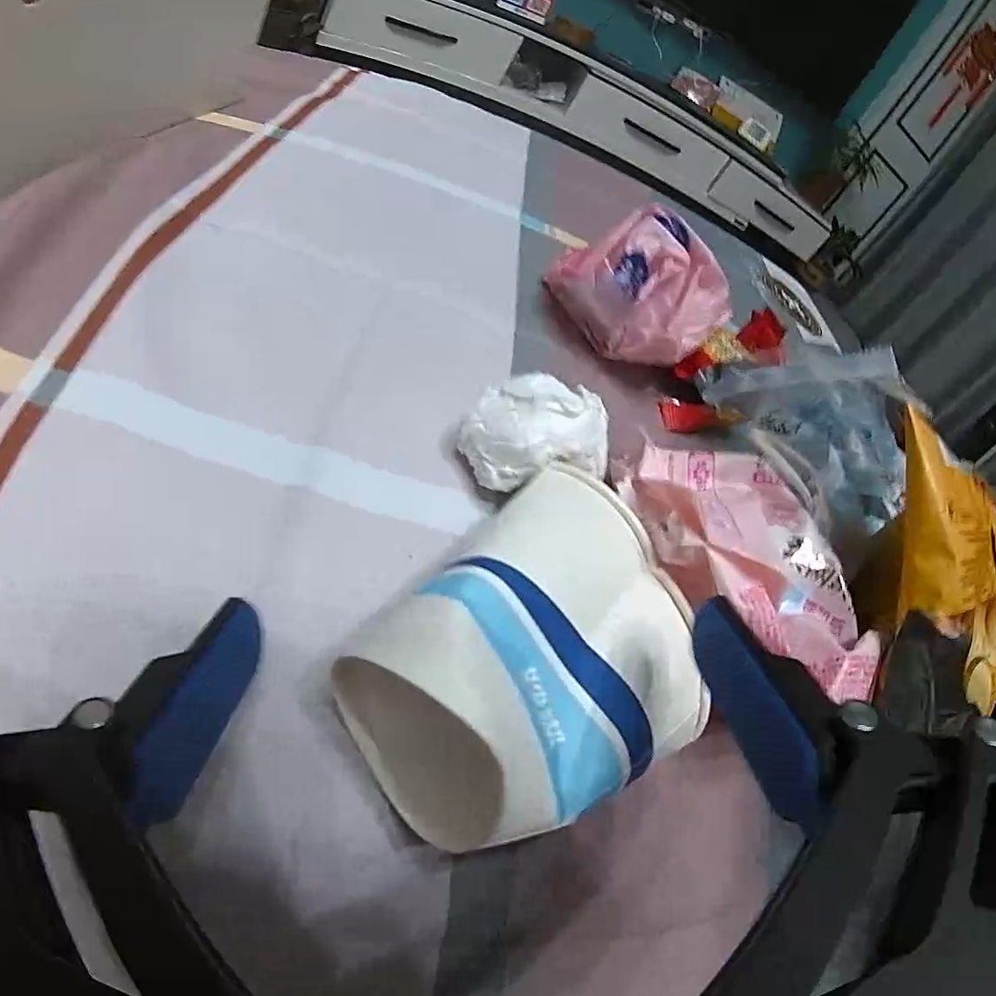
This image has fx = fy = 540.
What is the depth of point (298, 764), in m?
0.109
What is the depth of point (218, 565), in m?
0.129
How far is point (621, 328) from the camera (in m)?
0.225
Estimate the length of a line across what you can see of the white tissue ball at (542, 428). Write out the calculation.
Real span ≈ 5.3 cm
Edges: (453, 445), (608, 417)
Span in pixels = √((608 - 453)² + (445 - 417)²) = 158 px
